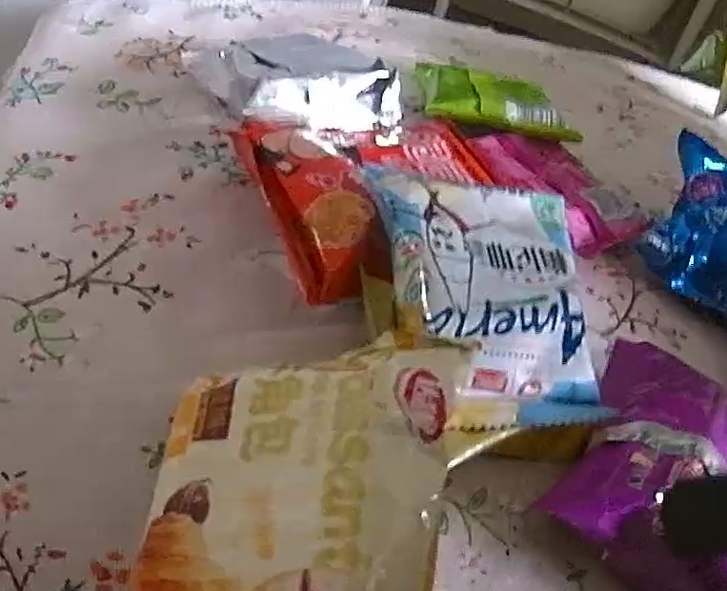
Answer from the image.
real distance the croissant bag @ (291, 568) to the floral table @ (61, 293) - 0.141 m
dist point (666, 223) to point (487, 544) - 0.166 m
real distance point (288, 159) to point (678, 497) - 0.165 m
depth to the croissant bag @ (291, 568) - 0.110 m
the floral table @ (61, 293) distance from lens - 0.212 m
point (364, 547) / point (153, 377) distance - 0.106 m
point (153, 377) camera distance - 0.198 m
